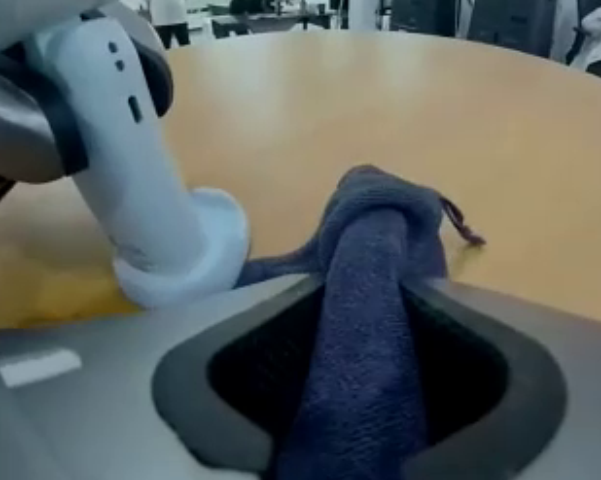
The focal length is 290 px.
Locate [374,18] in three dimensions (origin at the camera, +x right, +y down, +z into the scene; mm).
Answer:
(550, -1803, 1881)

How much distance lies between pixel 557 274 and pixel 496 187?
0.257 feet

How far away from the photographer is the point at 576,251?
0.131m

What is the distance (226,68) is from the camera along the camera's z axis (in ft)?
1.297

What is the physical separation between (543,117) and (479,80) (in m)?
0.126

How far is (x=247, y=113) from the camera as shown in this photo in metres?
0.281

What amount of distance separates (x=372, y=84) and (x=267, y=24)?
2.061 meters

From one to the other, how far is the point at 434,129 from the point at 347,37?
0.434 m

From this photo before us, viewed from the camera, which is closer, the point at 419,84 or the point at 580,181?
the point at 580,181

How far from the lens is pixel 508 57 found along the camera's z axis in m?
0.396

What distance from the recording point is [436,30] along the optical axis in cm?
155.1

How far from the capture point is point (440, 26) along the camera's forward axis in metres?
1.541

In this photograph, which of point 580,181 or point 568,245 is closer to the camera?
point 568,245

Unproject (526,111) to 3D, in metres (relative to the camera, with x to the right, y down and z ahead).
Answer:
(0.253, -0.130, 0.243)

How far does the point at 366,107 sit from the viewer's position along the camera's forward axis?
274mm

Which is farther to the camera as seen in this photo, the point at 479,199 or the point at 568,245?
the point at 479,199

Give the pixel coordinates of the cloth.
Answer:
(372, 228)

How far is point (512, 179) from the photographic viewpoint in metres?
0.179
